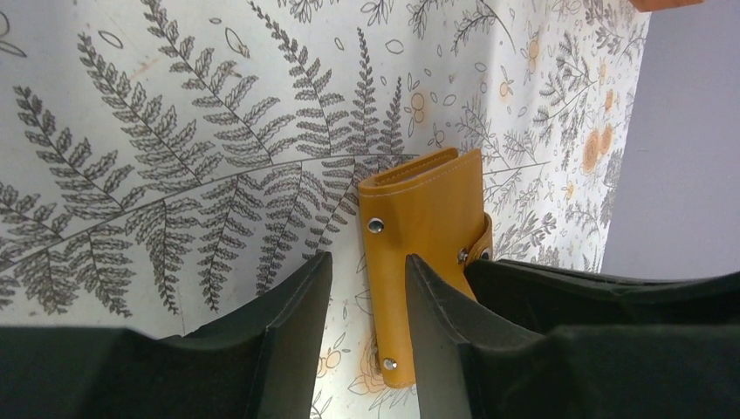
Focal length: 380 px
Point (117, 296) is 0.0 centimeters above the table.
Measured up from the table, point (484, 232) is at 1.6 centimeters.
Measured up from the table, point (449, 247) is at 1.8 centimeters.
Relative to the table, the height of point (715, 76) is 5.8 centimeters.
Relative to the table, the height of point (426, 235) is 1.8 centimeters.
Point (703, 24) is 3.8 centimeters above the table.
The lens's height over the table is 11.7 centimeters.
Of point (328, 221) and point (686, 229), point (328, 221) is lower.
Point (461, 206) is 1.7 centimeters above the table.
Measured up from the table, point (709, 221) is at 8.3 centimeters.
